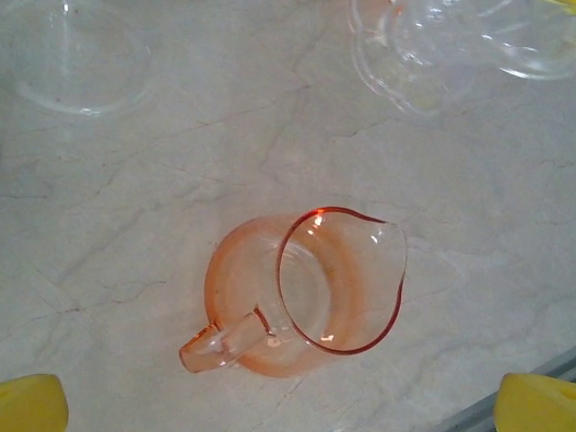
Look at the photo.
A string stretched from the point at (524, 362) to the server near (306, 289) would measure 22 centimetres.
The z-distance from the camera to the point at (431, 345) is 33 centimetres.
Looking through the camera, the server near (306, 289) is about 30 centimetres away.
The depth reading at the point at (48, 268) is 23 centimetres.
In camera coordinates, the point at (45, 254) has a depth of 24 centimetres.
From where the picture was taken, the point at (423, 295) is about 34 centimetres away.
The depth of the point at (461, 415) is 33 centimetres.
